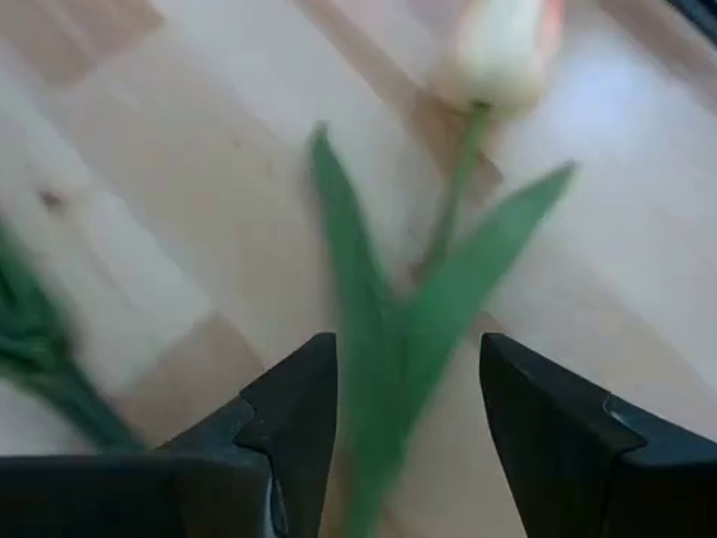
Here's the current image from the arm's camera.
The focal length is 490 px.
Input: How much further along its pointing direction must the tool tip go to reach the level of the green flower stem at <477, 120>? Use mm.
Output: 52mm
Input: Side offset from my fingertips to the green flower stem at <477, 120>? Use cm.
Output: 2.3cm to the right
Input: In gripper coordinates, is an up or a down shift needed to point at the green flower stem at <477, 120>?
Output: up
